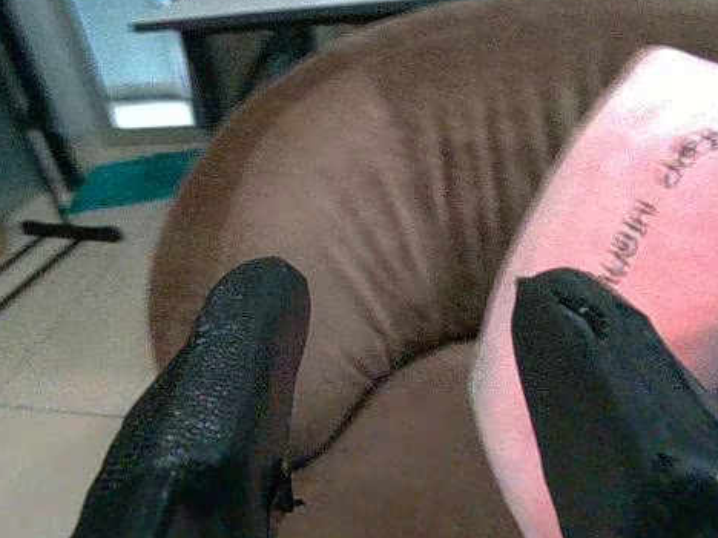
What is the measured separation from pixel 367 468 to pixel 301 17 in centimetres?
60.4

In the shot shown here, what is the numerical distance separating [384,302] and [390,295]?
11 millimetres

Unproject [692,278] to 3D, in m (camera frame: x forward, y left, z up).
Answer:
(0.398, -0.211, -0.006)

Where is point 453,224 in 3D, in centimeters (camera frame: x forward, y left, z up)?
(71.0, -10.7, 5.1)

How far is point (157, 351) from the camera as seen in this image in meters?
0.582

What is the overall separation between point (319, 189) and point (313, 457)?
280mm

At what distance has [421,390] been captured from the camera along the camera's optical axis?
0.719m

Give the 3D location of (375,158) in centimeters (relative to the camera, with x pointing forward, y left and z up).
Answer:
(67.8, -1.8, 12.0)

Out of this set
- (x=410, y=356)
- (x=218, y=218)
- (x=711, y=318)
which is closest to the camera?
(x=711, y=318)

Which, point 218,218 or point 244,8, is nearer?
point 218,218

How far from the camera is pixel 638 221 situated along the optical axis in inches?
16.71

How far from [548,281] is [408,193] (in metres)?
0.605

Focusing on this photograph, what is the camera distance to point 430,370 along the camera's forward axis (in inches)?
29.52

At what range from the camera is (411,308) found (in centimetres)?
73.2

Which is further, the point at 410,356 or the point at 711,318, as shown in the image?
the point at 410,356

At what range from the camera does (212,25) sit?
0.909 meters

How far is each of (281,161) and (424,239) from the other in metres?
0.186

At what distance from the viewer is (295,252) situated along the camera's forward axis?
62.0 cm

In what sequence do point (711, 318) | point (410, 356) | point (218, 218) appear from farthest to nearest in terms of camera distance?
point (410, 356) → point (218, 218) → point (711, 318)

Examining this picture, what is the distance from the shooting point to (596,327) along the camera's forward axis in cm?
7.6

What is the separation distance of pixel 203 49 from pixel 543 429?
3.258ft

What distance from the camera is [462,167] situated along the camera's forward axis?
69.7 centimetres

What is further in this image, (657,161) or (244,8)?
(244,8)
